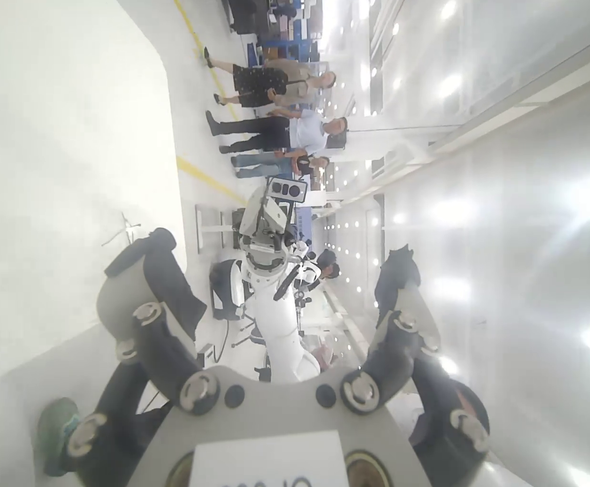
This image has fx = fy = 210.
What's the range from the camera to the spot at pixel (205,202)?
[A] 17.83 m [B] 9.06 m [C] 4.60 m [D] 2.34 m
D
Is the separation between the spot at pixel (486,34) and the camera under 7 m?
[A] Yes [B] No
A
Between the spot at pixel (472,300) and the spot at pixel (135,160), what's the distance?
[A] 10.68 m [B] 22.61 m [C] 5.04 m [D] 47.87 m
C
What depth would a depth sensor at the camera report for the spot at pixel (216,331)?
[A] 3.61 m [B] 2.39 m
B
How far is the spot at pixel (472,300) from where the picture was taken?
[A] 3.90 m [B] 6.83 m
A
